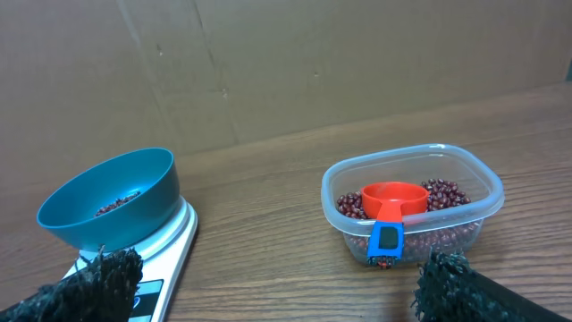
Q: Is the white scale at 162,249 leftward or rightward of the gripper?
A: To center on the white scale at 162,249, the arm must translate left.
Q: Along the approach direction, how far is the scoop at 394,200 past the fingertips?
A: Only counting the approach direction, the scoop at 394,200 is forward of the fingertip plane by 16.5cm.
Q: The blue bowl at 141,170 within 20cm of the fingers' ends?
A: Nope
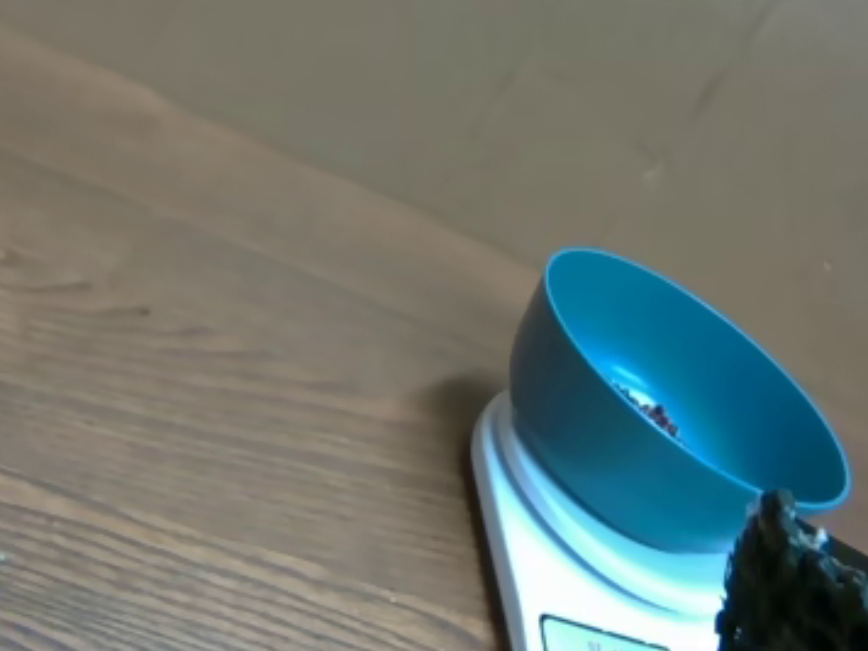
Q: Is the white scale at 613,603 leftward or rightward of the gripper?
A: To center on the white scale at 613,603, the arm must translate right.
Q: Along the approach direction, how far is the white scale at 613,603 past the fingertips?
A: Only counting the approach direction, the white scale at 613,603 is forward of the fingertip plane by 17.0cm.
Q: The blue bowl at 622,337 within 20cm of the fingers' ends?
A: Nope
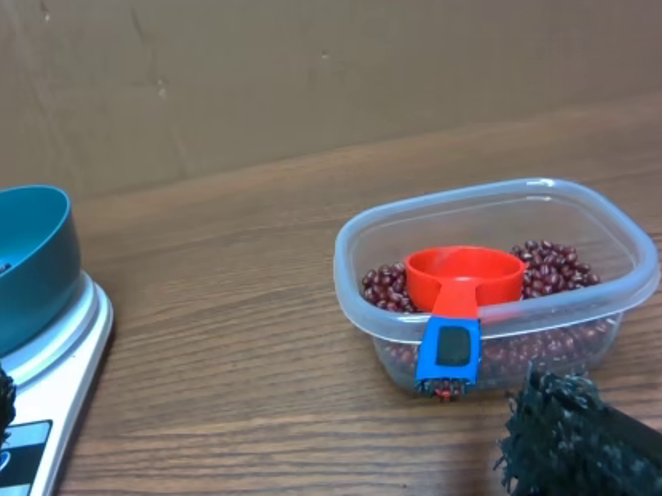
Q: Is the scoop at 447,287 leftward or rightward of the gripper?
A: To center on the scoop at 447,287, the arm must translate right.
Q: Along the approach direction, how far is the white scale at 50,367 past the fingertips?
A: Only counting the approach direction, the white scale at 50,367 is forward of the fingertip plane by 20.1cm.
Q: The blue bowl at 10,227 within 30cm of the fingers' ends?
A: Nope
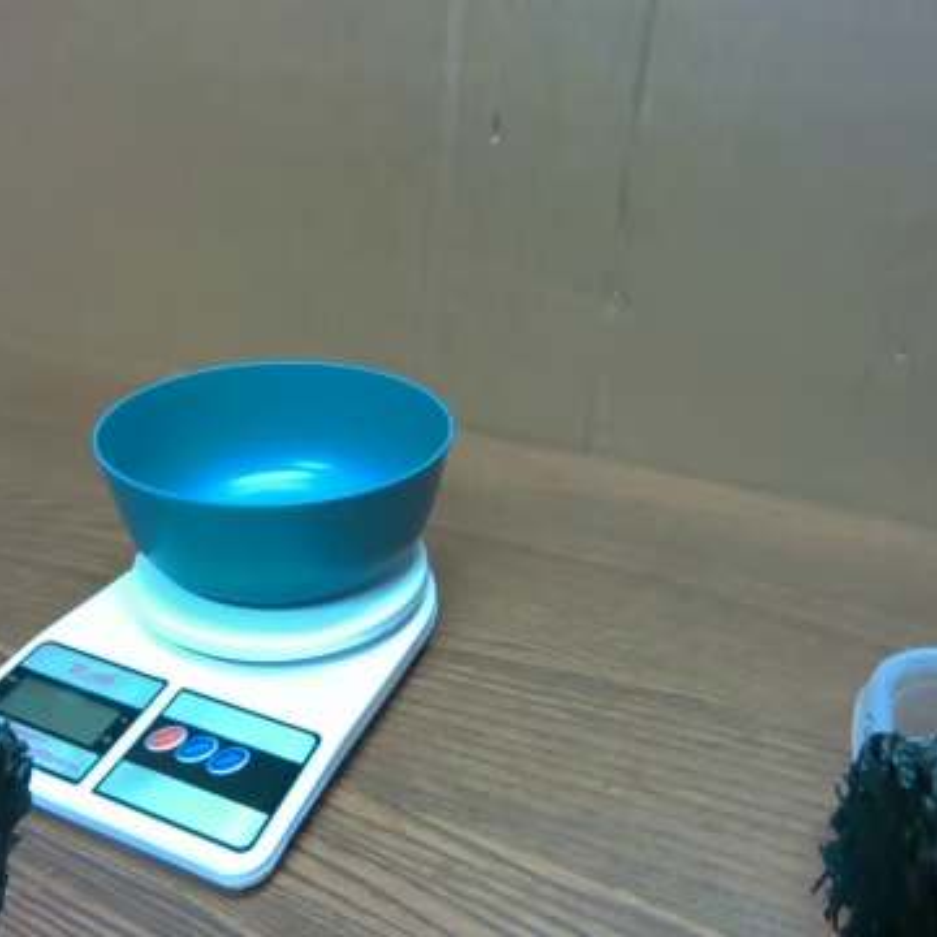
Q: Is the white scale at 191,704 leftward or rightward of the gripper?
A: To center on the white scale at 191,704, the arm must translate left.
Q: Along the approach direction, how far is the bright blue bowl at 271,456 past the fingertips?
A: Only counting the approach direction, the bright blue bowl at 271,456 is forward of the fingertip plane by 36.4cm.
